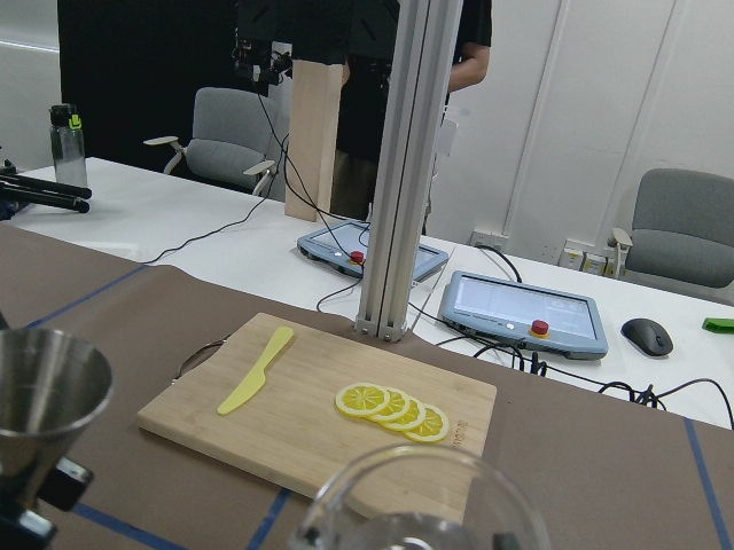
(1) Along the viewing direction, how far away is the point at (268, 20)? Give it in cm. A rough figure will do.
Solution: around 125 centimetres
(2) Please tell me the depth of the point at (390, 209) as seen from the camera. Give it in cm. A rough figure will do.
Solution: around 65 centimetres
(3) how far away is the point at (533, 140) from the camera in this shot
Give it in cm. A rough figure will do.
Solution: around 241 centimetres
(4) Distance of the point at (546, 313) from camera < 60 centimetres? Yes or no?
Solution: no
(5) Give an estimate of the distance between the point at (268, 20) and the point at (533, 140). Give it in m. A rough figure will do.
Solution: around 1.52 metres
